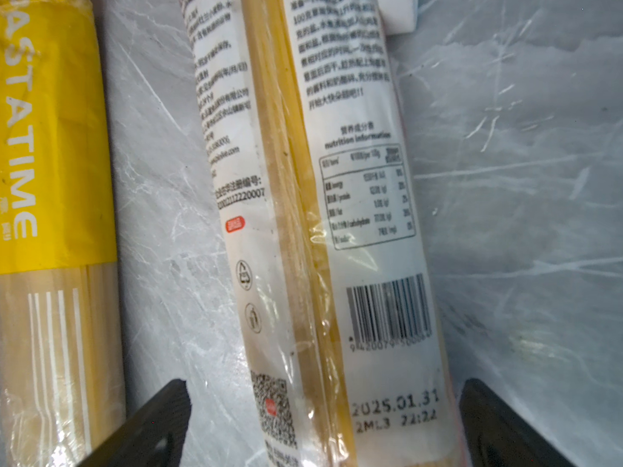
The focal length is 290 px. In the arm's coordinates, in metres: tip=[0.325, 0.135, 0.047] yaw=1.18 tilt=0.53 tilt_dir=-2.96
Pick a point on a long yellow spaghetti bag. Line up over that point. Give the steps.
Long yellow spaghetti bag: pixel (297, 103)
Going straight down, the gripper lands at: (333, 393)
Gap right in the picture ~ -0.014 m
Gap up in the picture ~ 0.093 m
Picture right, in the arm's axes = (cos(yaw), sin(yaw)) = (cos(1.18), sin(1.18)) = (0.381, 0.925)
Picture up, in the arm's axes = (-sin(yaw), cos(yaw)) = (-0.925, 0.381)
Move = gap right * picture right + gap up * picture up = -0.014 * (0.381, 0.925) + 0.093 * (-0.925, 0.381) = (-0.091, 0.022) m
Target = tip + move = (0.325, 0.135) + (-0.091, 0.022) = (0.234, 0.157) m
Length of the move = sqrt((-0.091)**2 + 0.022**2) = 0.094 m
Lined up to begin with (within 0.02 m)? 0.094 >= 0.02, so no
